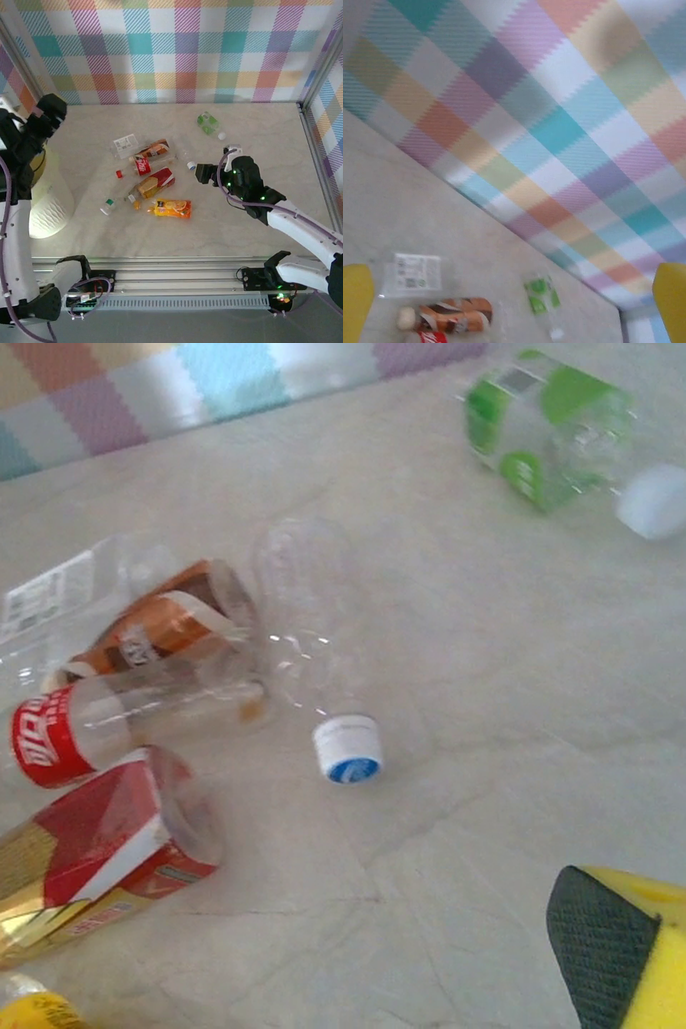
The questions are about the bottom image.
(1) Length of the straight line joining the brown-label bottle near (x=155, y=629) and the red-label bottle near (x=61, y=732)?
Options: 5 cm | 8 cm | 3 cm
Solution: 8 cm
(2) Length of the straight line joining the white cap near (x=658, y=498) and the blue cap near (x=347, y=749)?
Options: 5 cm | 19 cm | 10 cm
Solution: 19 cm
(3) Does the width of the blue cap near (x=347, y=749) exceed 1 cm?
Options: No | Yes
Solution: Yes
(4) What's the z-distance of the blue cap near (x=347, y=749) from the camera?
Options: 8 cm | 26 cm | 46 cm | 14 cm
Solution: 26 cm
